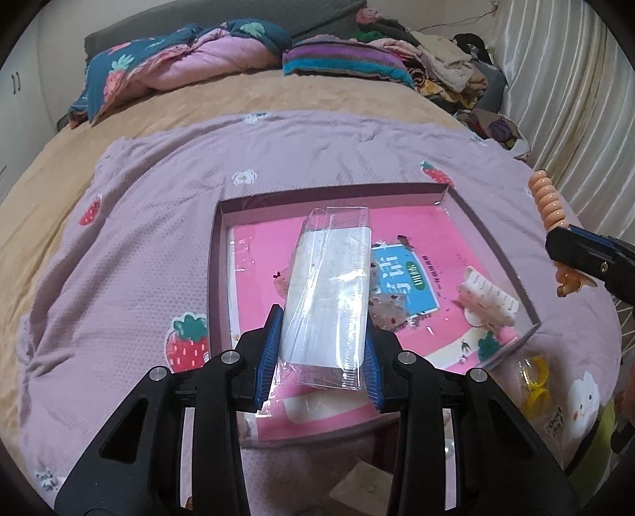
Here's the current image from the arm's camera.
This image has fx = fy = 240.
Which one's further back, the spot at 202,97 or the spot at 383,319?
The spot at 202,97, it's more distant.
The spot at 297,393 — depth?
The spot at 297,393 sits about 16.5 cm away.
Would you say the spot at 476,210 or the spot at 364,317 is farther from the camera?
Probably the spot at 476,210.
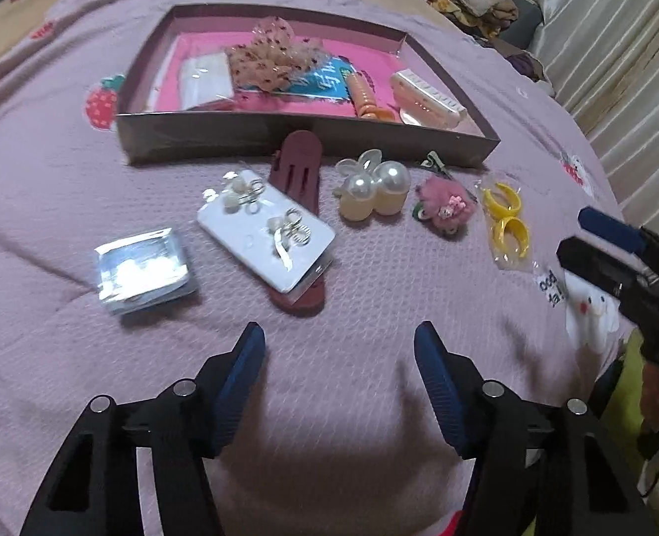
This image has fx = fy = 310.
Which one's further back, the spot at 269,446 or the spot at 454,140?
The spot at 454,140, it's more distant.
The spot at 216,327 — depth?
The spot at 216,327 sits about 13.4 cm away.
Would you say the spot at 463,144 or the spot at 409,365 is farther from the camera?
Probably the spot at 463,144.
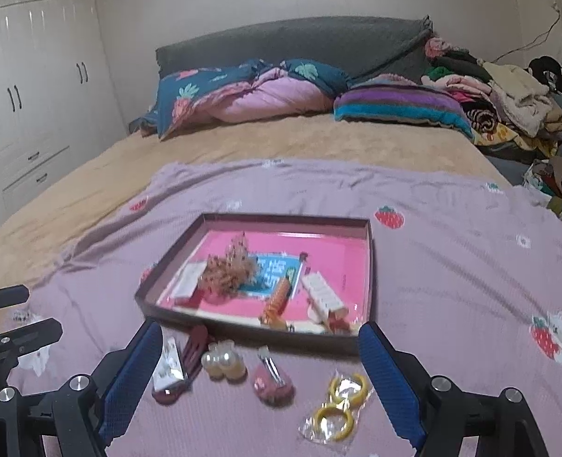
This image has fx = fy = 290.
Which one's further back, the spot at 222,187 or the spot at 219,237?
The spot at 222,187, it's more distant.
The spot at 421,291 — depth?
The spot at 421,291 sits about 34.5 cm away.
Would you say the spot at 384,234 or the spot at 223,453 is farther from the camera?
Probably the spot at 384,234.
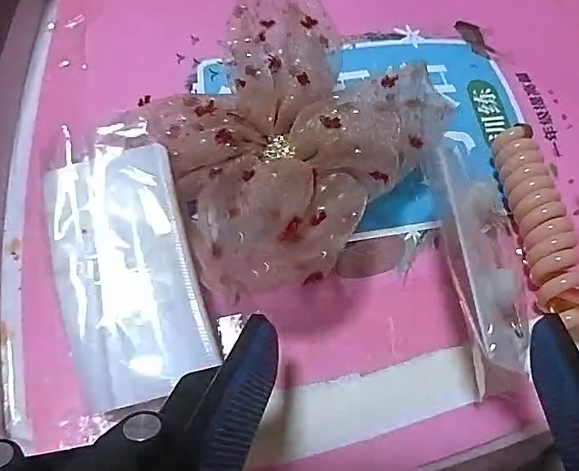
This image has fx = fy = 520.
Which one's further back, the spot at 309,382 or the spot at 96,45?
The spot at 96,45, it's more distant.
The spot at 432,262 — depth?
The spot at 432,262 sits about 16.3 cm away.
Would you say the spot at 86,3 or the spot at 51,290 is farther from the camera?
Probably the spot at 86,3.
